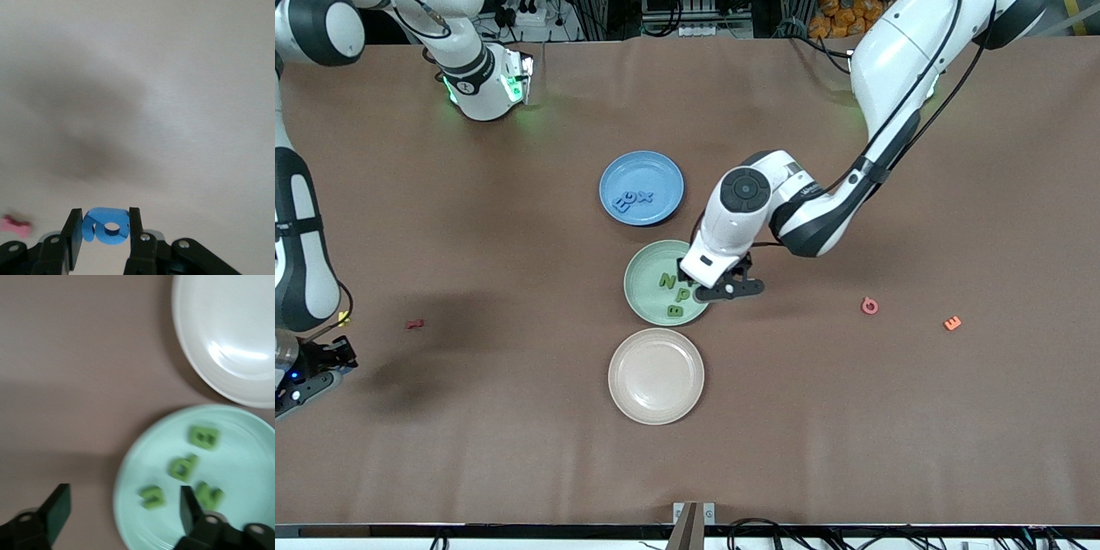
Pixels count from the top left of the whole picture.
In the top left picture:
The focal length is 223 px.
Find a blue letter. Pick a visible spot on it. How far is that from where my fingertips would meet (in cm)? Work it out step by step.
Where the fingertips would meet: at (105, 219), depth ≈ 16.4 cm
Blue letter: at (104, 225), depth ≈ 15.0 cm
Ahead = object depth - fingertip depth = 15.0 - 16.4 = -1.4 cm
Right of the fingertips ≈ 0.0 cm
Down from the fingertips ≈ 0.0 cm
Distance = √(ahead² + right² + down²) = √((-1.4)² + 0.0² + 0.0²) = 1.4 cm
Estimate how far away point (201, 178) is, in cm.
23.6
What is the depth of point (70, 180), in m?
0.234
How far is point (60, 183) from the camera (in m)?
0.234
